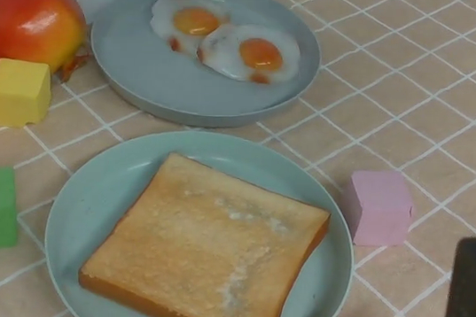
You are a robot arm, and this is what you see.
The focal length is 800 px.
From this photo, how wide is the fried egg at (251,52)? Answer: 0.083 metres
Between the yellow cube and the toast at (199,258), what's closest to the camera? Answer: the toast
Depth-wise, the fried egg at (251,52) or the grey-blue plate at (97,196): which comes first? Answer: the grey-blue plate
